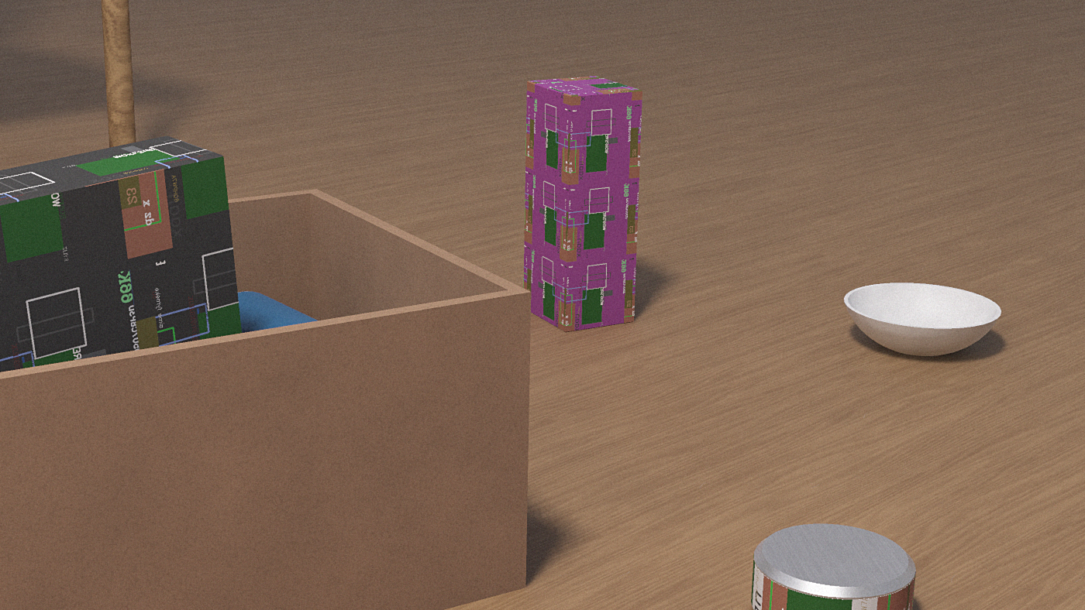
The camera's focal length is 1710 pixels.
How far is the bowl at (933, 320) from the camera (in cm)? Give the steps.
Actual size ≈ 10.8 cm
Opposite edges: (848, 311), (991, 327)
Size in the image = sqrt((991 - 848)^2 + (327 - 311)^2) = 144 px
Distance from the camera = focal length * actual size / size in the image = 1710 * 10.8 / 144 = 128.2 cm
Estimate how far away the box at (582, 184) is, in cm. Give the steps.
Actual size ≈ 20.2 cm
Opposite edges: (580, 329), (584, 77)
Size in the image = sqrt((584 - 580)^2 + (329 - 77)^2) = 252 px
Distance from the camera = focal length * actual size / size in the image = 1710 * 20.2 / 252 = 137.1 cm
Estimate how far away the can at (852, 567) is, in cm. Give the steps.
Actual size ≈ 8.4 cm
Opposite edges: (753, 567), (914, 567)
Size in the image = 914 - 753 = 161 px
Distance from the camera = focal length * actual size / size in the image = 1710 * 8.4 / 161 = 89.2 cm
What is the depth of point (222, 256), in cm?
92.7
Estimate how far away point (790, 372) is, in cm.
128.7
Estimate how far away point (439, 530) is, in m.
0.897
